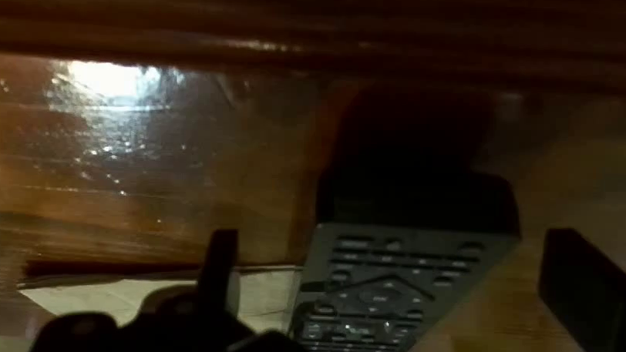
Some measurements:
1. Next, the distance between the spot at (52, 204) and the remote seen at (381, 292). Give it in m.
0.116 meters
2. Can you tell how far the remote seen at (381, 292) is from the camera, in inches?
7.2 inches
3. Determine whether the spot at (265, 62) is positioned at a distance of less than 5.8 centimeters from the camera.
No
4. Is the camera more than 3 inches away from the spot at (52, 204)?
Yes
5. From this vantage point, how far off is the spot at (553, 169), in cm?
16.9 centimeters
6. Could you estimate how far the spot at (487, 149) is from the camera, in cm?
16.1 centimeters
